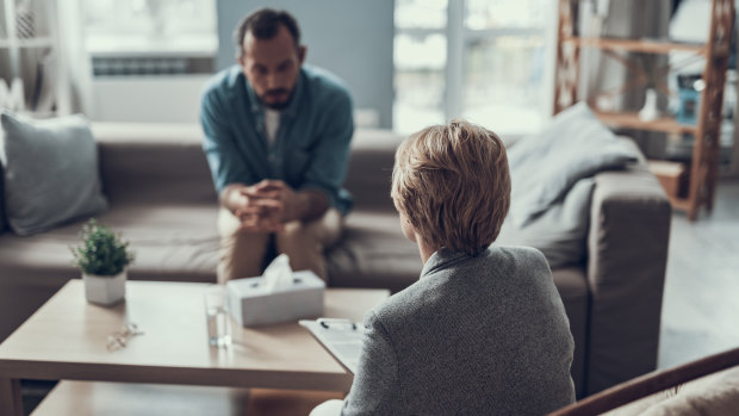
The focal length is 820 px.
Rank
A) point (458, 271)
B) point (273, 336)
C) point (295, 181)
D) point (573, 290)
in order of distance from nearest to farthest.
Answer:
point (458, 271) < point (273, 336) < point (573, 290) < point (295, 181)

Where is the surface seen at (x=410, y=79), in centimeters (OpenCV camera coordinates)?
(23, -72, 462)

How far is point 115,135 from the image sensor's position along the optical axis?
3.02 m

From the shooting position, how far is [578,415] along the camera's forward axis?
3.16ft

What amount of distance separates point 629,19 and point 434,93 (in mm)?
1136

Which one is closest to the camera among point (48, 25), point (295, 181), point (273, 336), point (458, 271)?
point (458, 271)

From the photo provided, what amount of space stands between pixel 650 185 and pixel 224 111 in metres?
1.31

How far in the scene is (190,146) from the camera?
2.99 m

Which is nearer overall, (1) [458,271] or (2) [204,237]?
(1) [458,271]

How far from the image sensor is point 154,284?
219 cm

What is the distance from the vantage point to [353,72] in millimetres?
4309

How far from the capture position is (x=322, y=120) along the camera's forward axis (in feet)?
8.61

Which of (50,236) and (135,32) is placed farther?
(135,32)

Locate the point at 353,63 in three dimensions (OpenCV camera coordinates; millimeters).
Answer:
(-84, -752, 4293)

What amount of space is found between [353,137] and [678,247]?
1.74m

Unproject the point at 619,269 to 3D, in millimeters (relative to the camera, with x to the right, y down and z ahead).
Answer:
(673, 167, 2219)

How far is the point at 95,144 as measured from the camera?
117 inches

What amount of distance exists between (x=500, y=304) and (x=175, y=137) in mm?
2144

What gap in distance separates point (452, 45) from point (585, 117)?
1978mm

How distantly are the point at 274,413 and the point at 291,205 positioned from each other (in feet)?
2.30

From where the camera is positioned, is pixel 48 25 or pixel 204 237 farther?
pixel 48 25

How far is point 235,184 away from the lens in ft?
8.40

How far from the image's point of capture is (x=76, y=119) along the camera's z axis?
291 cm
